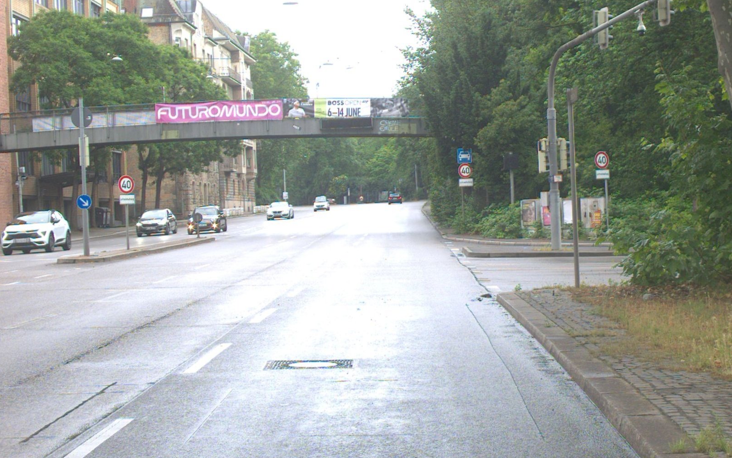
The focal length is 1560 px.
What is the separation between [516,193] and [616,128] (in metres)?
4.68

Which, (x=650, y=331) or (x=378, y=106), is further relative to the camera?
(x=378, y=106)

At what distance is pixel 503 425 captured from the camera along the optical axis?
35.2 ft

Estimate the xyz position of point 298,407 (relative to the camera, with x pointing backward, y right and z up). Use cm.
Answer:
(-1147, -50, -130)

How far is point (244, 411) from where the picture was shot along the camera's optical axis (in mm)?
11577

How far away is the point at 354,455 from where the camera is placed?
9.54m

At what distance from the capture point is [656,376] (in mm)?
12255

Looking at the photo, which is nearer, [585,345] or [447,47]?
[585,345]

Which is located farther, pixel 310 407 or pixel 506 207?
pixel 506 207

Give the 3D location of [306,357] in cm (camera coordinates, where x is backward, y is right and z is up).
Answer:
(-1558, -59, -127)

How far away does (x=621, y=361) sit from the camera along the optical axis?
1330 centimetres

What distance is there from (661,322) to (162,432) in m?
7.43

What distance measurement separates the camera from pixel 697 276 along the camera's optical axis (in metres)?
20.9

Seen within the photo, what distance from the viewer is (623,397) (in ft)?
36.5

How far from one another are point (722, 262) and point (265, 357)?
807 cm

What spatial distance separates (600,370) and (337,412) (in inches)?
99.6

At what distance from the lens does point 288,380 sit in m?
13.5

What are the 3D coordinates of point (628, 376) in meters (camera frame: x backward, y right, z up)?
(-12.24, 2.05, -1.15)

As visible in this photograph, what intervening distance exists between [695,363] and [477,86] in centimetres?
5078

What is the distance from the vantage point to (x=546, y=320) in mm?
18193

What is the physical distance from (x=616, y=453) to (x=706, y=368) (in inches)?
130

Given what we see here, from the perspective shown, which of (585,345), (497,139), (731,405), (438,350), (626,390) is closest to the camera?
(731,405)

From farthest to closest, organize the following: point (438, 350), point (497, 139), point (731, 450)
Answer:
point (497, 139)
point (438, 350)
point (731, 450)
